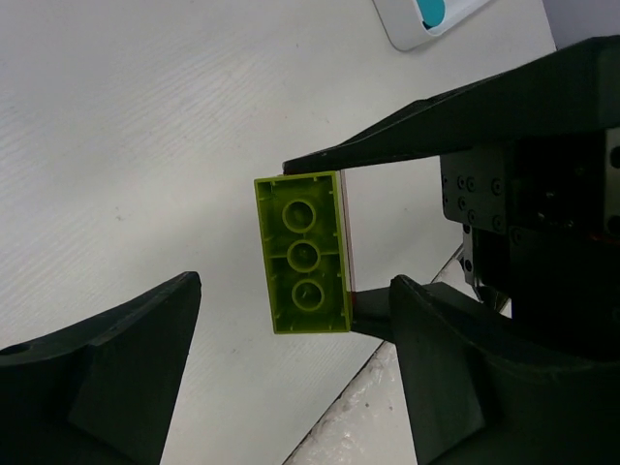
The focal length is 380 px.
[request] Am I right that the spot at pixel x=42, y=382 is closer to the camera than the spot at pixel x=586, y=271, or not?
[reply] yes
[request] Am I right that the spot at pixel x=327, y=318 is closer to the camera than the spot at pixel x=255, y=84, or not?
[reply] yes
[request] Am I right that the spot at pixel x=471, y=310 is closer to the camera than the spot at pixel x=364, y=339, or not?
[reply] yes
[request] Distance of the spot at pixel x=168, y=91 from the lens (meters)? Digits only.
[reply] 0.270
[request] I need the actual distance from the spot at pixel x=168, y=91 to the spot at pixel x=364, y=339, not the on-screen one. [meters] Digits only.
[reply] 0.288
